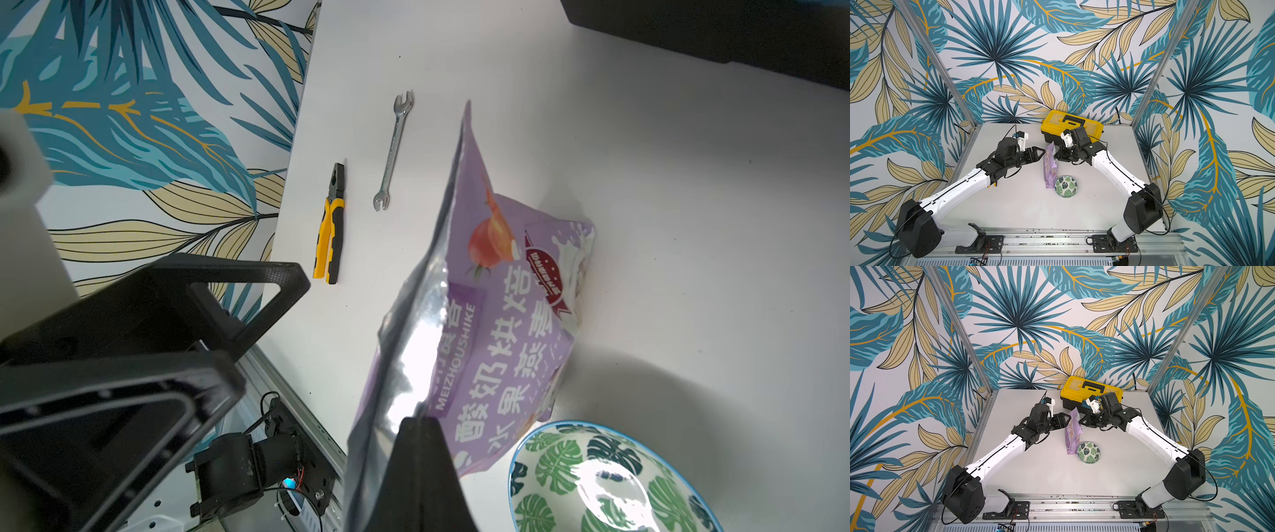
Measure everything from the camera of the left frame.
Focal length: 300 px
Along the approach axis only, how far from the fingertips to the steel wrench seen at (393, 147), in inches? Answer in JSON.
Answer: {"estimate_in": 14.4}
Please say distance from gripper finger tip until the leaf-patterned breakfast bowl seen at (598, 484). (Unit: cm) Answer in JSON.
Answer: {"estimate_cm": 23.5}
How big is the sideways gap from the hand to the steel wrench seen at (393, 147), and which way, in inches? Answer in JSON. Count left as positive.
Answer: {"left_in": 1.5}
